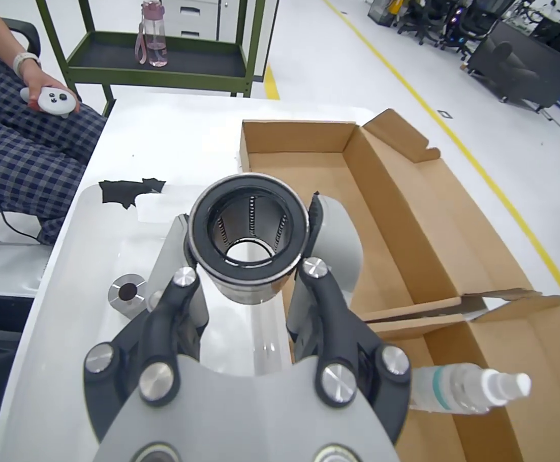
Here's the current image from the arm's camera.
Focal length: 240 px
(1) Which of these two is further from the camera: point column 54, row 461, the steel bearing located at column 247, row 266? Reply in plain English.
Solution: Of point column 54, row 461 and the steel bearing located at column 247, row 266, the more remote from the camera is point column 54, row 461.
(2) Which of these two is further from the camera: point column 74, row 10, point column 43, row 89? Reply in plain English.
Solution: Of point column 74, row 10 and point column 43, row 89, the more remote from the camera is point column 74, row 10.
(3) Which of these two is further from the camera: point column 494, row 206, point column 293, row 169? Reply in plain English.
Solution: Of point column 494, row 206 and point column 293, row 169, the more remote from the camera is point column 494, row 206.
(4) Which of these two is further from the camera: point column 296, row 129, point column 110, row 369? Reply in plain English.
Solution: Of point column 296, row 129 and point column 110, row 369, the more remote from the camera is point column 296, row 129.
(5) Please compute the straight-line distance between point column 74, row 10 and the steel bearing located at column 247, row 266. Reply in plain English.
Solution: The segment joining point column 74, row 10 and the steel bearing located at column 247, row 266 has a length of 3558 millimetres.
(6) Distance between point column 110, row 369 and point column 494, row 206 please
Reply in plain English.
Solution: Going straight from point column 110, row 369 to point column 494, row 206 covers 2065 millimetres.
